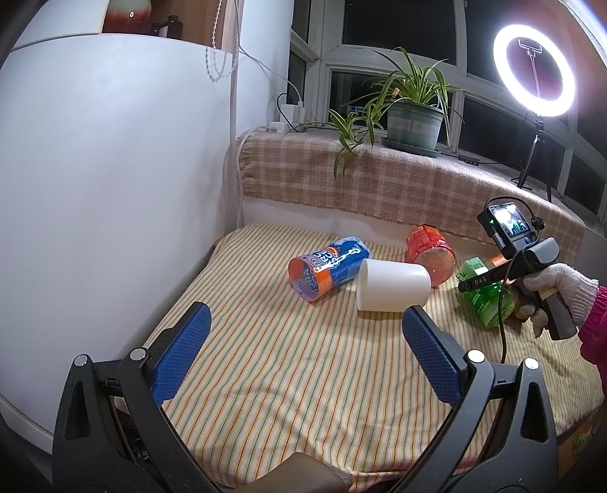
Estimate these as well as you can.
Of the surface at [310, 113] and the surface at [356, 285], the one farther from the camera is the surface at [310, 113].
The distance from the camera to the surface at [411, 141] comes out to 45.0 cm.
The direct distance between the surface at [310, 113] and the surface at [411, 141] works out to 72.2 cm.
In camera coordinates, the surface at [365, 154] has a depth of 40.6 cm.
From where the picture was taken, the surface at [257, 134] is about 48.6 cm away.
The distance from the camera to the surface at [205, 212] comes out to 44.1 cm.
